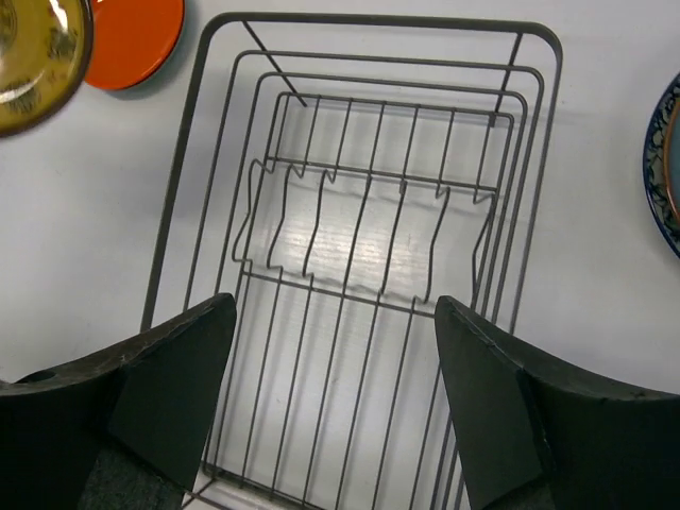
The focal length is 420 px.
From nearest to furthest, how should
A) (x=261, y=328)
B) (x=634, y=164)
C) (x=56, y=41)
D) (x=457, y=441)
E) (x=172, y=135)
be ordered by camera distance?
(x=457, y=441), (x=56, y=41), (x=634, y=164), (x=261, y=328), (x=172, y=135)

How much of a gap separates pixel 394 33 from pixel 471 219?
189mm

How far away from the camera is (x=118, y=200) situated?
45.0 centimetres

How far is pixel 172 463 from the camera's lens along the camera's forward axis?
0.098 metres

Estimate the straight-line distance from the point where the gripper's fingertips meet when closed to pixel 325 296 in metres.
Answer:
0.229

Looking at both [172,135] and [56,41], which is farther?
[172,135]

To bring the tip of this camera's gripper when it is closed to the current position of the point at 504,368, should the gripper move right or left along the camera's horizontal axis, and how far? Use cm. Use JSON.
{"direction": "right", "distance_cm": 3.7}

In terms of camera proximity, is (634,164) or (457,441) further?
(634,164)

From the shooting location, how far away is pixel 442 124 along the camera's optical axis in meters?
0.364

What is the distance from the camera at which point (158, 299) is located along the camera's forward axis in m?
0.423

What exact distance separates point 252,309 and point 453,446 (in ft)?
0.694

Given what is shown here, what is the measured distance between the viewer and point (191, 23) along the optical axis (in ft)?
1.469

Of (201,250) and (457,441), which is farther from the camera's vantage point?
(201,250)

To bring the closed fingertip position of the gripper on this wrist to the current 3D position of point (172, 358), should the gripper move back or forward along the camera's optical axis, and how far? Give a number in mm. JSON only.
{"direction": "back", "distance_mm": 51}

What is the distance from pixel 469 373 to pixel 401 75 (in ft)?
1.093

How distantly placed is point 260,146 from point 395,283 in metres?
0.189

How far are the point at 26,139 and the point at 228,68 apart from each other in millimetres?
279

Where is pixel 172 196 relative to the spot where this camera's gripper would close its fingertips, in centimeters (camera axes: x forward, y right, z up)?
(16.3, -12.7, 6.1)

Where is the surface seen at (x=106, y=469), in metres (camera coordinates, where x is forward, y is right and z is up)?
(0.073, -0.043, -0.038)

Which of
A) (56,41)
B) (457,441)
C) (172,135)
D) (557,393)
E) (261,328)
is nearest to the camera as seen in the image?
(557,393)

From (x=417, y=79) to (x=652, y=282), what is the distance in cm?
25.2

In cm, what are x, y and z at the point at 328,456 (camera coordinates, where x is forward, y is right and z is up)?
(36.1, -1.8, -17.8)

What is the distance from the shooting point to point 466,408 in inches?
4.25

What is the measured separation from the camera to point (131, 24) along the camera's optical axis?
18.29 inches

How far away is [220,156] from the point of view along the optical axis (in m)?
0.421

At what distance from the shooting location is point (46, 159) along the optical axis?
1.591 feet

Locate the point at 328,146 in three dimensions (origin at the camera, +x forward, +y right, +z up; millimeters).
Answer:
(390, -19, 99)
